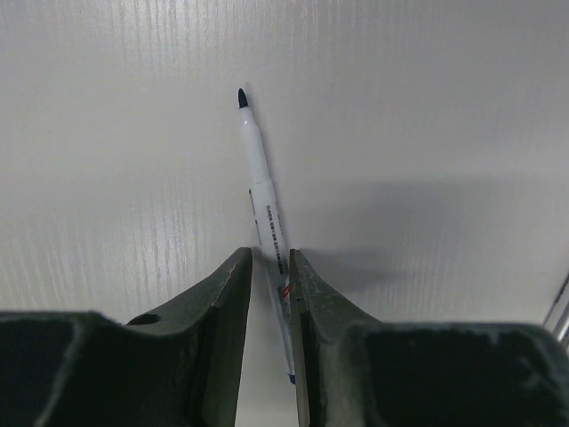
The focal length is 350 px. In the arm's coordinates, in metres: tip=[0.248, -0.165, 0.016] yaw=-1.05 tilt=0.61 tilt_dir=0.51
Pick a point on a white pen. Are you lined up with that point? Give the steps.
White pen: at (268, 220)
Where the gripper would land if it went straight down: (286, 257)
Offset right in the image ≈ -0.008 m
Offset up in the image ≈ 0.016 m
Image right, in the arm's axes = (cos(yaw), sin(yaw)) = (cos(-1.05), sin(-1.05)) = (0.498, -0.867)
Image up, in the arm's axes = (-sin(yaw), cos(yaw)) = (0.867, 0.498)
Move = offset right × image right + offset up × image up = -0.008 × (0.498, -0.867) + 0.016 × (0.867, 0.498) = (0.010, 0.015) m
Target = tip + move = (0.248, -0.165) + (0.010, 0.015) = (0.258, -0.150) m
Length of the move = √(0.010² + 0.015²) = 0.018 m
Lined up (within 0.02 m)? 0.018 < 0.02, so yes
